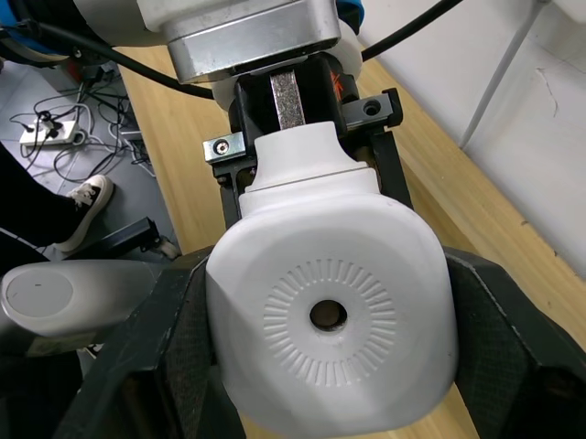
Which is farther out, the point at (338, 322) or the point at (81, 157)? the point at (81, 157)
Give the depth of the point at (424, 365) relative to the camera. approx. 7.9 centimetres
Which is the more faraway one, the point at (557, 226) or the point at (326, 127)? the point at (557, 226)
How far into the scene is the point at (276, 308), counting from the camera? approx. 8.1 centimetres
